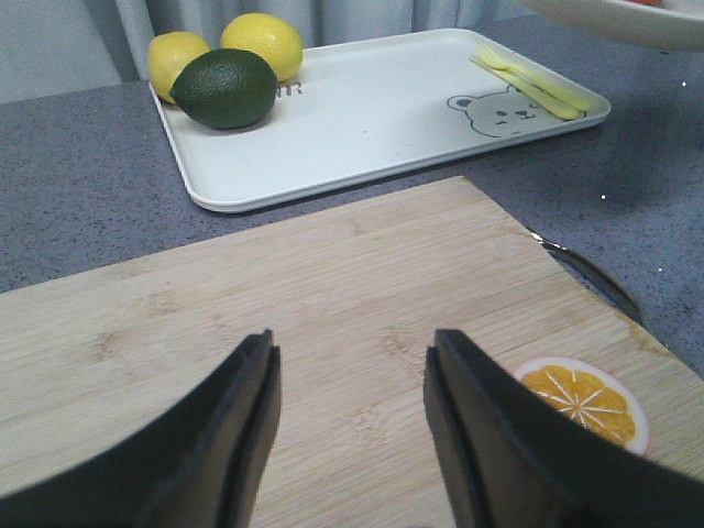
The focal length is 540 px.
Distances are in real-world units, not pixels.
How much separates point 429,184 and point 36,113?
37.4 cm

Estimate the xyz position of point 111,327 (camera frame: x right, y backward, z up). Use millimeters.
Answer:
(-124, -279, -45)

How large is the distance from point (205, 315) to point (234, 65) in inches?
9.07

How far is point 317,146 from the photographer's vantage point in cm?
44.9

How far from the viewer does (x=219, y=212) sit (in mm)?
380

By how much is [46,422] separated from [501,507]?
223mm

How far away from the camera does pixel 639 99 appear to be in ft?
1.710

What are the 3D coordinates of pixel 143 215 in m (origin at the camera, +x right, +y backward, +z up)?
(-0.147, -0.380, 0.017)

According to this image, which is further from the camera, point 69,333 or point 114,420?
point 69,333

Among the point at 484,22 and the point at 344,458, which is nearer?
the point at 344,458

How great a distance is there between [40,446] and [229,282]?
11.7cm

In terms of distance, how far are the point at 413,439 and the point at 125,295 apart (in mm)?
172

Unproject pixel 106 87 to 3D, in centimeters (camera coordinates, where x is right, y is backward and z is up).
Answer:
(-24.9, -54.8, 15.3)

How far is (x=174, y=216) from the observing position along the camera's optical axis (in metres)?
0.378

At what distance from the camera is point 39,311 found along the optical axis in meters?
0.286

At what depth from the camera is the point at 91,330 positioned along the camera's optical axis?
27.7 cm

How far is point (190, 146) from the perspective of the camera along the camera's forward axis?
449 mm

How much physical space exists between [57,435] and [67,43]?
416 mm

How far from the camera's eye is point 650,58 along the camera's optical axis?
23.96 inches

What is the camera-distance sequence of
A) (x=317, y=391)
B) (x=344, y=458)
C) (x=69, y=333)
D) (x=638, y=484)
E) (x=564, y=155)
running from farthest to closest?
(x=564, y=155), (x=69, y=333), (x=317, y=391), (x=344, y=458), (x=638, y=484)

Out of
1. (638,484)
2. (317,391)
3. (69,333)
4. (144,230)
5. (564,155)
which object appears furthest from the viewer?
(564,155)

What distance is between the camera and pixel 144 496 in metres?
0.062

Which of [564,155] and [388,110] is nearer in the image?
[564,155]
